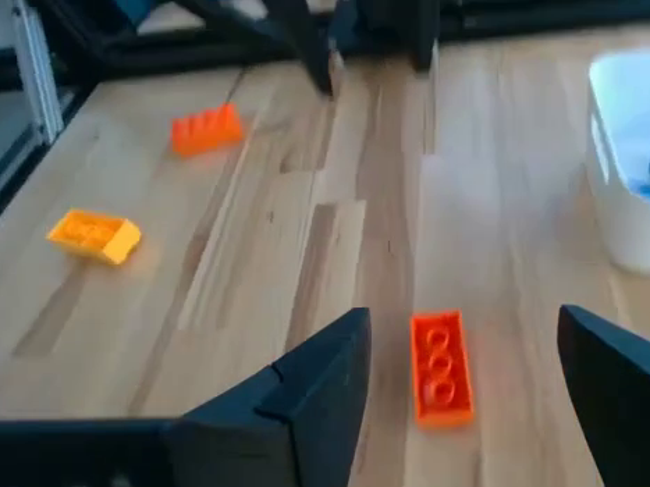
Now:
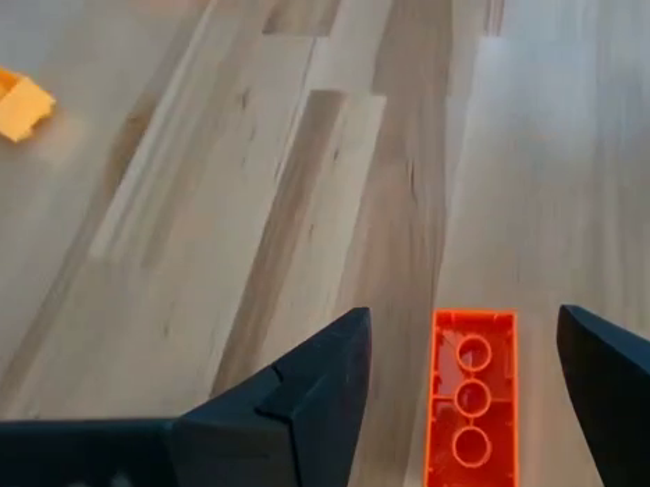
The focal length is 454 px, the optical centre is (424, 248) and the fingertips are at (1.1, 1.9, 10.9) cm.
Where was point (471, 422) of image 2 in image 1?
[441, 378]
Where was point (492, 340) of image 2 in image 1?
[448, 329]
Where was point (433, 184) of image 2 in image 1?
[403, 247]
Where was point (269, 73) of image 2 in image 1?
[286, 197]
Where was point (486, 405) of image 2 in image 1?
[449, 366]
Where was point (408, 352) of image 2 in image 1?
[399, 353]
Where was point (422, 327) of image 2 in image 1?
[406, 336]
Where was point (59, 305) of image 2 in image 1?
[159, 362]
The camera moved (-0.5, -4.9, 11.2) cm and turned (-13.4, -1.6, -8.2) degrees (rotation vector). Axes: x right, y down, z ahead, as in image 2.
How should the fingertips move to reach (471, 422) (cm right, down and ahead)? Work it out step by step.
Same point in image 1: (441, 378)
Lens distortion: small
With the camera's turn undone = (441, 378) rotated by (13.4, 1.6, 8.2) degrees = (442, 271)
Shift in y = 271 - 422 = -151 px
Pixels from centre = 271 - 248 = 23 px
Depth = (focal length * move down - pixels from centre * move ahead) / shift = (454 * (-4.9) - 23 * 11.2) / (-151) = (-2224.6 - 257.6) / (-151) = -2482.2 / (-151) = 16.4 cm
Right of the camera = (x - centre x) * depth / focal length = (471 - 424) * 16.4 / 454 = 1.7 cm
Down from the camera = (y - centre y) * depth / focal length = (422 - 248) * 16.4 / 454 = 6.3 cm
Offset = (right, down, depth) - fingertips = (1.7, 6.3, 16.4) - (1.1, 1.9, 10.9) = (0.6, 4.4, 5.5) cm
Would closing now pinch that exact spot? no
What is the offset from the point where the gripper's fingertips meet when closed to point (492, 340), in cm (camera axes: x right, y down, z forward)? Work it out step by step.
Same point in image 1: (448, 329)
Lens distortion: small
With the camera's turn undone = (448, 329) rotated by (13.4, 1.6, 8.2) degrees = (456, 226)
Shift in y = 226 - 340 = -114 px
Pixels from centre = 226 - 248 = -22 px
Depth = (focal length * move down - pixels from centre * move ahead) / shift = (454 * (-4.9) - (-22) * 11.2) / (-114) = (-2224.6 - (-246.4)) / (-114) = -1978.2 / (-114) = 17.4 cm
Right of the camera = (x - centre x) * depth / focal length = (492 - 424) * 17.4 / 454 = 2.6 cm
Down from the camera = (y - centre y) * depth / focal length = (340 - 248) * 17.4 / 454 = 3.5 cm
Offset = (right, down, depth) - fingertips = (2.6, 3.5, 17.4) - (1.1, 1.9, 10.9) = (1.5, 1.6, 6.5) cm
Would closing now pinch that exact spot? no
